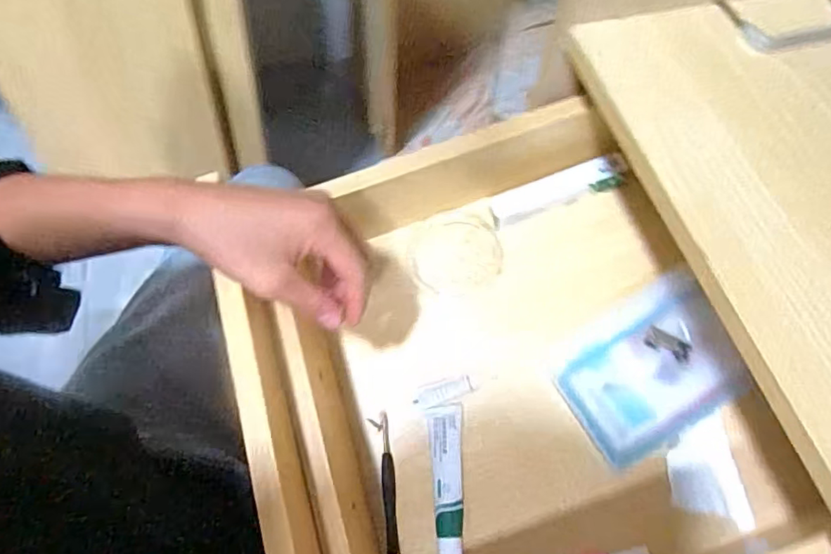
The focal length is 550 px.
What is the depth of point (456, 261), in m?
0.48
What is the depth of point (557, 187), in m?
0.47
